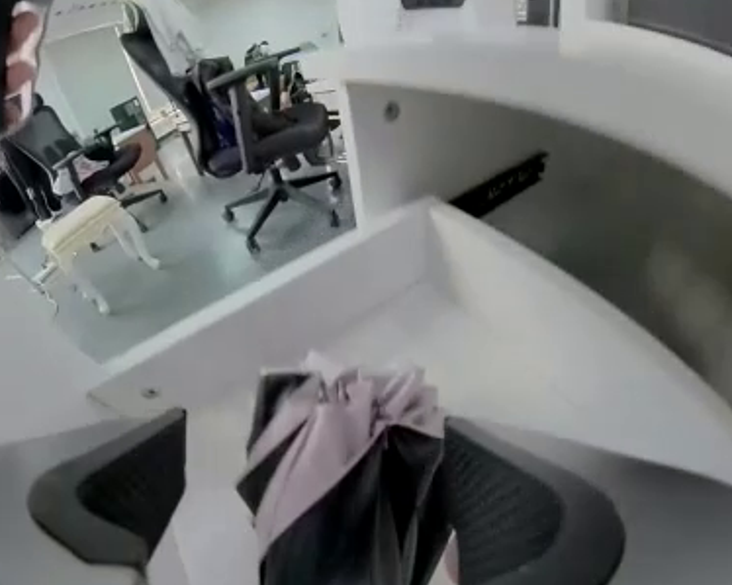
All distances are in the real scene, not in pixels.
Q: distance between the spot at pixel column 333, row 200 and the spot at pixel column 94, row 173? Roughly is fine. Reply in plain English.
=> approx 142cm
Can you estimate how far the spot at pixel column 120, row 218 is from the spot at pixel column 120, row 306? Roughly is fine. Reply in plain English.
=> Roughly 43cm in a straight line.
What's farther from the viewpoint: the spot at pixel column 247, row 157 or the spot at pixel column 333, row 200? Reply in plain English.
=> Farther: the spot at pixel column 333, row 200
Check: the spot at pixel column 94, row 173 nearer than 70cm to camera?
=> no
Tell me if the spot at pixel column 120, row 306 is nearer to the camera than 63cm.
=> no
